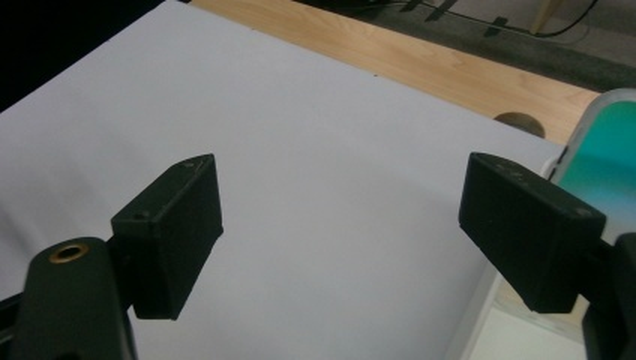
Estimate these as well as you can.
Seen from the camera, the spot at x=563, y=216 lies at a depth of seven centimetres.
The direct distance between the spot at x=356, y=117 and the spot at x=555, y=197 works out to twenty-seven centimetres.
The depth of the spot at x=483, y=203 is nine centimetres.
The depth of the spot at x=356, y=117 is thirty-four centimetres.
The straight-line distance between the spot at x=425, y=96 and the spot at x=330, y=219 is seventeen centimetres.
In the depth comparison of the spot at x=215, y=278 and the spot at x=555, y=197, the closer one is the spot at x=555, y=197.
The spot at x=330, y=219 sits twenty-eight centimetres from the camera.
